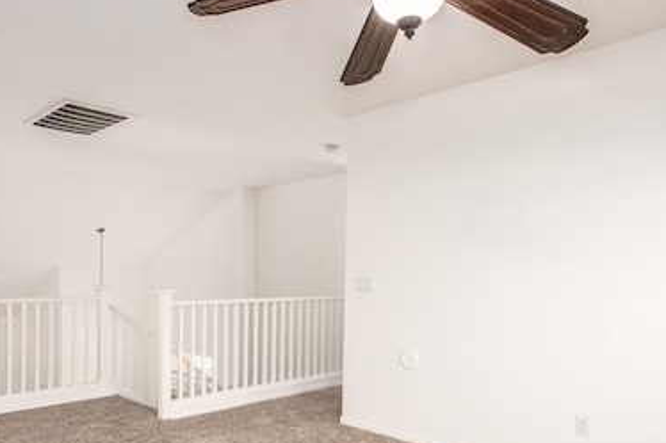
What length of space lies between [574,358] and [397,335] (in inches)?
43.1

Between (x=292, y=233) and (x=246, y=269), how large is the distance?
815 mm

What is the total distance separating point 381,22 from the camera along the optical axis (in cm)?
187

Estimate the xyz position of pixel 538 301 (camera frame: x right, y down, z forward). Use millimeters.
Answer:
(1119, 449, 2920)

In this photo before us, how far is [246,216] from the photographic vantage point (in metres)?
6.51

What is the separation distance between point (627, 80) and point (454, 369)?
178cm

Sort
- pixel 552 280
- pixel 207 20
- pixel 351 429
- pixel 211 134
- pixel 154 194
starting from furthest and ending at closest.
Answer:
pixel 154 194 → pixel 211 134 → pixel 351 429 → pixel 552 280 → pixel 207 20

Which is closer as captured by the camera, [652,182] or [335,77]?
[652,182]

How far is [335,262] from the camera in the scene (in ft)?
18.5

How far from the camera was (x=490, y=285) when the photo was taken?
3106 mm

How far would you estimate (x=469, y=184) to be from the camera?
10.7 ft

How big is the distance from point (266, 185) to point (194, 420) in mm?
3365

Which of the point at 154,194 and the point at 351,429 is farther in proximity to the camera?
the point at 154,194

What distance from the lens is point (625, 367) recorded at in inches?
103

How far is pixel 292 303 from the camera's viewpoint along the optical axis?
185 inches

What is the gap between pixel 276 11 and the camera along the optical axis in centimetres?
236

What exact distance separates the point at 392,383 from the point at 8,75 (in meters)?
2.97

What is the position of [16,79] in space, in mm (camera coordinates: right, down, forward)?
(-1814, -805, 3029)

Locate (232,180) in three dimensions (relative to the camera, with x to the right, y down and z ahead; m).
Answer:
(-1.15, -0.44, 6.01)

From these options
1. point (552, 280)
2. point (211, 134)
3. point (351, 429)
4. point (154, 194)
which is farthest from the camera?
point (154, 194)

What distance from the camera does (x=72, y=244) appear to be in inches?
239

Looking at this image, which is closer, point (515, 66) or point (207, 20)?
point (207, 20)

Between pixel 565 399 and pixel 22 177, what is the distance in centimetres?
505
